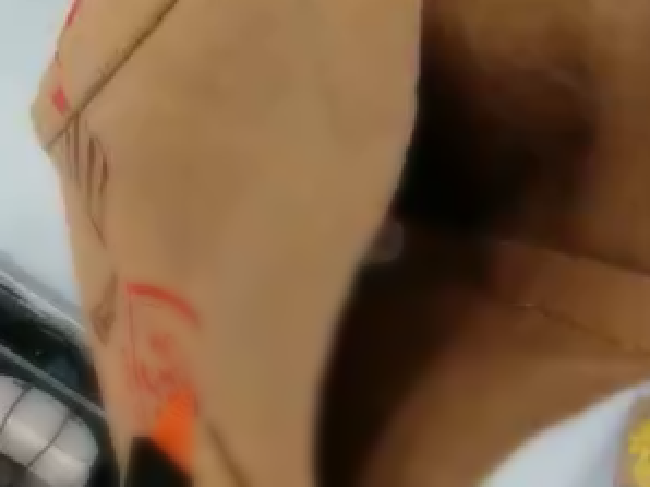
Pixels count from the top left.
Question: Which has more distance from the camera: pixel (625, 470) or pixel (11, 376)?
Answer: Pixel (625, 470).

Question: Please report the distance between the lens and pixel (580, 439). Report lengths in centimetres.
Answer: 120.6 cm.

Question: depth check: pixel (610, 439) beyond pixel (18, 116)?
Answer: Yes.

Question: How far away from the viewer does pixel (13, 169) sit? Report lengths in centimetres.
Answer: 82.1 cm.

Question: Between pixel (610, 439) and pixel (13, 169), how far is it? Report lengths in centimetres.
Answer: 134.3 cm.

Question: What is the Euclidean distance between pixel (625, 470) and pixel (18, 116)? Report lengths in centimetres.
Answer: 146.3 cm.

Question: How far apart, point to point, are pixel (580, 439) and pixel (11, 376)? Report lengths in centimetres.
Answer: 117.2 cm.

